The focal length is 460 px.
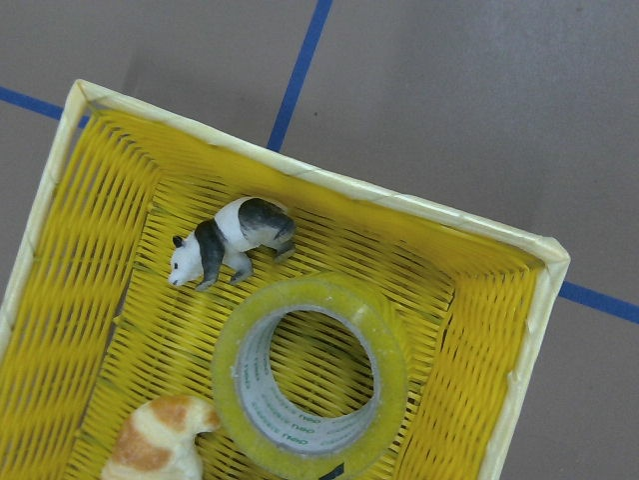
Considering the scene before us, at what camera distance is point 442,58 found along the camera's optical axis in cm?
30.0

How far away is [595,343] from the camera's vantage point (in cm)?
28.1

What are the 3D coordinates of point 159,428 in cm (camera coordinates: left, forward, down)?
(10.1, 28.9, 11.9)

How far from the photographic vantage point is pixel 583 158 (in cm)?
28.3

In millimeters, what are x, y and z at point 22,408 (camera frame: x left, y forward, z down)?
(187, 289, 107)

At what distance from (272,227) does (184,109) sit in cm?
12.6

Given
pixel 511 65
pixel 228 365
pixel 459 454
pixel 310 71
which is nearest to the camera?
pixel 459 454

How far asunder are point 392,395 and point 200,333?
14.4 centimetres

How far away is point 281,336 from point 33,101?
0.267 m

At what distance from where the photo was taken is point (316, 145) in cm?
31.5

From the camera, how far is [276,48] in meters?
0.321

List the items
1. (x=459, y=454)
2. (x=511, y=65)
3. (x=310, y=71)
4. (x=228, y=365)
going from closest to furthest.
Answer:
(x=459, y=454)
(x=228, y=365)
(x=511, y=65)
(x=310, y=71)

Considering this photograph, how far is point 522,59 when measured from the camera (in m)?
0.290

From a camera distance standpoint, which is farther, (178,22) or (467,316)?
(178,22)

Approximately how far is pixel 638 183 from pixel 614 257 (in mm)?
47

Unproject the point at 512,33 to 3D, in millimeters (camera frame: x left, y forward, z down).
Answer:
(-122, 292, -130)

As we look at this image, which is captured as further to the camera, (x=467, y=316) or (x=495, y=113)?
(x=495, y=113)

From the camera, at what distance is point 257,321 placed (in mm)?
263

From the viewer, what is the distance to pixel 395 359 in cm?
24.5

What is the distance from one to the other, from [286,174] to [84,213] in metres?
0.139

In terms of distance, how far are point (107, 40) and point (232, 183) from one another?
156 mm

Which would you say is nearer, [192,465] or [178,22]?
[192,465]

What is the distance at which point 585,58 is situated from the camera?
0.283 meters
